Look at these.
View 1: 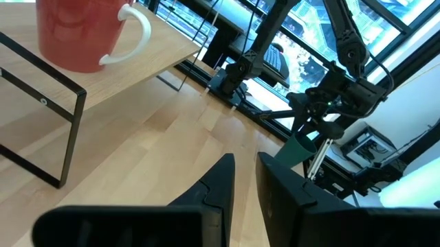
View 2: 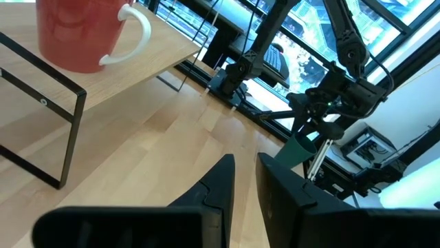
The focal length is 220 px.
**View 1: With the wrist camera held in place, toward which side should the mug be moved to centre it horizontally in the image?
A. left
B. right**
B

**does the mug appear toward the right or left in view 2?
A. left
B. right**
A

